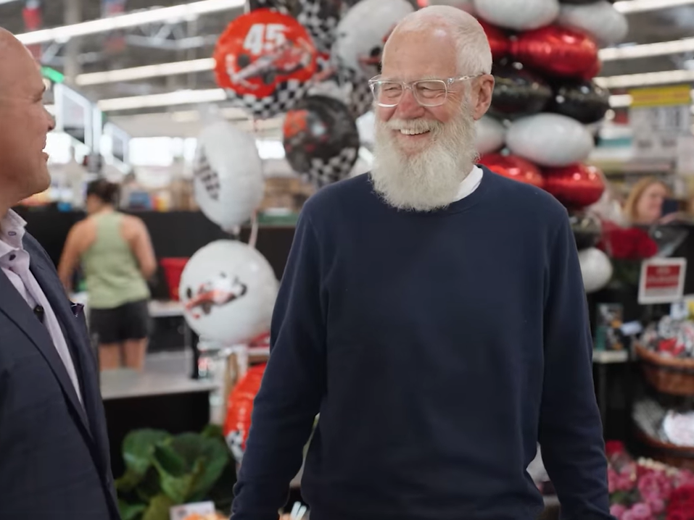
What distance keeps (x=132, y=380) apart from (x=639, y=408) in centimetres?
239

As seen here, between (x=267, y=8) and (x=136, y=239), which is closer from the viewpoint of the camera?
(x=267, y=8)

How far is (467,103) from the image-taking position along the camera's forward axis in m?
1.62

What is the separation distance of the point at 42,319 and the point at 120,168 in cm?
1452

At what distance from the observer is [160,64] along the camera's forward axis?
17.3 metres

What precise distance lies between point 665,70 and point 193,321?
16.0 m

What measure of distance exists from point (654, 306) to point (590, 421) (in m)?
2.66

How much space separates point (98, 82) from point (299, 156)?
16.8 metres

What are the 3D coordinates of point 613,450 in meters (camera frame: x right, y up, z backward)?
(1.09, -0.78, -3.67)

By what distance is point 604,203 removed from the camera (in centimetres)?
487

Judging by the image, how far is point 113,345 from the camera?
5.55m

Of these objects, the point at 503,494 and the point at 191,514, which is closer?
the point at 503,494

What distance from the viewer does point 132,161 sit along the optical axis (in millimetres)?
19248

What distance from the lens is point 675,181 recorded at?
11.2 m

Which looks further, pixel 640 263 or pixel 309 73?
pixel 640 263

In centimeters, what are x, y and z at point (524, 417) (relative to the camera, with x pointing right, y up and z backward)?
(32, -28, -162)

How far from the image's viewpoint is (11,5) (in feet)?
40.6

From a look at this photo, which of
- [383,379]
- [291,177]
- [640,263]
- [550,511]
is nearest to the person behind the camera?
[383,379]

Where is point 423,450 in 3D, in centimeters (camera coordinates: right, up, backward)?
(13, -33, -155)

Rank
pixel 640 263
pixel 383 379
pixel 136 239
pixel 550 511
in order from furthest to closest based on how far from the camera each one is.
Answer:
pixel 136 239 > pixel 640 263 > pixel 550 511 > pixel 383 379

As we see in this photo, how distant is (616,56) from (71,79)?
9255 millimetres

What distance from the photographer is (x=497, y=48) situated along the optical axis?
3252 millimetres

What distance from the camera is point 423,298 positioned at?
1.55m
